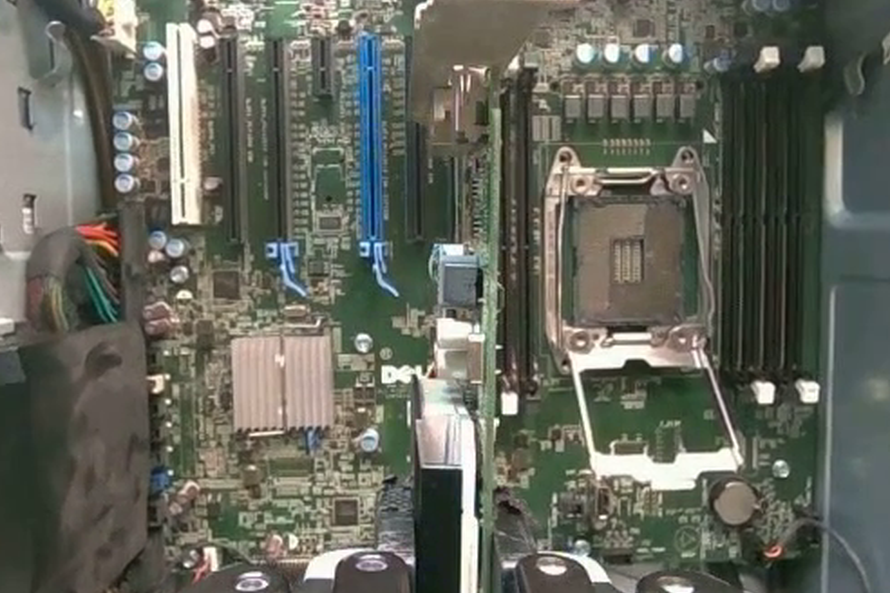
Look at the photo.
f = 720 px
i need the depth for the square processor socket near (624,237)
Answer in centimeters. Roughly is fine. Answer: Looking through the camera, the square processor socket near (624,237) is about 32 centimeters away.
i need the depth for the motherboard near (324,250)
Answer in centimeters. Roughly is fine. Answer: Looking through the camera, the motherboard near (324,250) is about 32 centimeters away.
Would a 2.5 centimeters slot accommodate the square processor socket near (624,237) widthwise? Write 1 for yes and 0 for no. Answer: 0
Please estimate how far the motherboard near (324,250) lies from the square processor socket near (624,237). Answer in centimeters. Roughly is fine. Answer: The motherboard near (324,250) and the square processor socket near (624,237) are 14 centimeters apart.
